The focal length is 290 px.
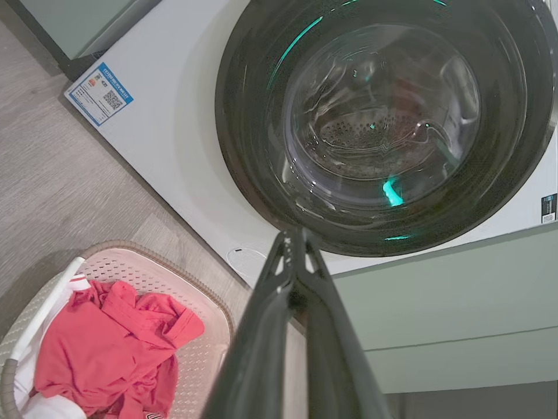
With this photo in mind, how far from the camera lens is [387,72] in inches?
15.00

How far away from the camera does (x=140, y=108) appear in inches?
19.26

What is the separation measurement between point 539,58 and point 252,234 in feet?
1.798

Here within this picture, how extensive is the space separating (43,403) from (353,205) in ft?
1.664

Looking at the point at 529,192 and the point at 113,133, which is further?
the point at 113,133

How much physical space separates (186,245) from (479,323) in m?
0.798

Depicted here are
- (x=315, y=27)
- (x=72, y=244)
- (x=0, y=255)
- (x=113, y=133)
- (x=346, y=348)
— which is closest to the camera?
(x=346, y=348)

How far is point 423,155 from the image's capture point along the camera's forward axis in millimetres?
444

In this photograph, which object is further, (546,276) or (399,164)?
(546,276)

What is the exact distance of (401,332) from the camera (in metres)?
0.829

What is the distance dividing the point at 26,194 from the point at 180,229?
28.2 centimetres

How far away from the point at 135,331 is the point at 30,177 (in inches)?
11.40

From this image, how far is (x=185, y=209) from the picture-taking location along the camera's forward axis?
0.626 meters

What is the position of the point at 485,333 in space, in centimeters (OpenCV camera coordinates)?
(59.0, 35.5, 76.0)

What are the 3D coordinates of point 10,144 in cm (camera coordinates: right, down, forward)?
(-41.4, -10.1, 44.8)

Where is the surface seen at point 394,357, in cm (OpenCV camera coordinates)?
(39.6, 51.1, 95.2)

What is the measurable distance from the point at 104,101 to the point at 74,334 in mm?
366

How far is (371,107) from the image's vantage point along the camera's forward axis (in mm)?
423

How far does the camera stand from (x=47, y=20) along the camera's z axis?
1.429 feet

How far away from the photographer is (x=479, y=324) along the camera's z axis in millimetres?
739

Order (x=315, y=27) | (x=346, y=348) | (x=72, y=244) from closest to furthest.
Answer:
1. (x=346, y=348)
2. (x=315, y=27)
3. (x=72, y=244)

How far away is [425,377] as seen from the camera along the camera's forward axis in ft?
3.370
